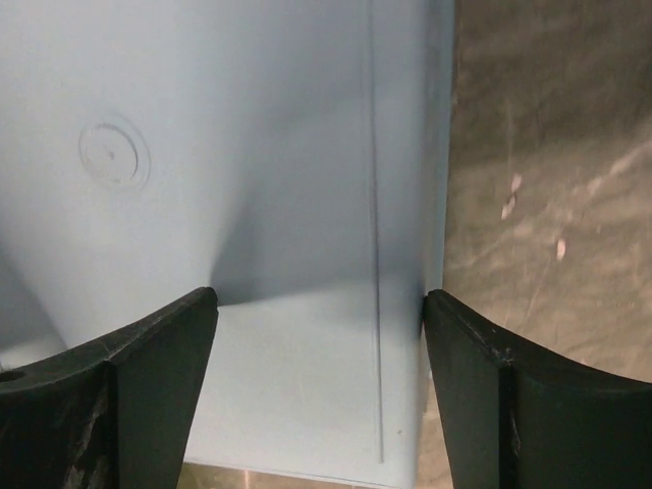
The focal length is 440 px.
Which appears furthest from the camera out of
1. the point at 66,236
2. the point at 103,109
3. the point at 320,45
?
the point at 66,236

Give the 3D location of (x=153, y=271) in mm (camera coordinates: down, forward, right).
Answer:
(9, 151, -58)

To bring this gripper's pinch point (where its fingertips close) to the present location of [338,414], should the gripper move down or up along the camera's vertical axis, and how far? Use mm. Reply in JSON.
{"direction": "down", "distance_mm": 42}

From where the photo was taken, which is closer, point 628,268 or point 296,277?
point 296,277

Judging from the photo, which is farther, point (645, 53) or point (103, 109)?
point (645, 53)

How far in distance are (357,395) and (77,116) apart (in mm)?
125

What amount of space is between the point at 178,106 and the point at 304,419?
113mm

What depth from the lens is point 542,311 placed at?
215 mm

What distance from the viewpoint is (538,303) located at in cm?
21.4

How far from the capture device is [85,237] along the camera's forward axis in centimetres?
15.2

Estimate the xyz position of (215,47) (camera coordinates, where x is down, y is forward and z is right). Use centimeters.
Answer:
(-5.1, 11.3, -2.8)

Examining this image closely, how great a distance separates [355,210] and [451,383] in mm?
52

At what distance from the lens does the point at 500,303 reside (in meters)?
0.22

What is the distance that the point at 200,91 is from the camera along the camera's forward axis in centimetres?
11.9

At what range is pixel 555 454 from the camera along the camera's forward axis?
60 mm

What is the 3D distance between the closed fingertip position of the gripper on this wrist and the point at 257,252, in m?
0.03

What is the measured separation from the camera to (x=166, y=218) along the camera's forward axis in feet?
0.46

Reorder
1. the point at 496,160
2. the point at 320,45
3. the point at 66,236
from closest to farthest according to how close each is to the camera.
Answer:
the point at 320,45 < the point at 66,236 < the point at 496,160

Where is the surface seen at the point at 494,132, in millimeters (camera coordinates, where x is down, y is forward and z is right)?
(-48, 189, 73)

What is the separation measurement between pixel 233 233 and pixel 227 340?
0.04 metres

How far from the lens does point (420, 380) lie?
0.15 metres

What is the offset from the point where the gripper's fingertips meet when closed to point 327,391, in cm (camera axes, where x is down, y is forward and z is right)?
(3.3, 0.3, 0.3)

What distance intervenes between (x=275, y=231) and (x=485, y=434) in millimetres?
76

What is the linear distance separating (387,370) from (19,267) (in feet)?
0.46

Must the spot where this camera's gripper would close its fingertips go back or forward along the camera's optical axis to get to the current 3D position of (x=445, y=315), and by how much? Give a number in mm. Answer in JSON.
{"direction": "back", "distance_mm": 31}

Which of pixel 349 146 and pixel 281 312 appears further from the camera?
pixel 281 312

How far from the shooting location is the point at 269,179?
0.12 metres
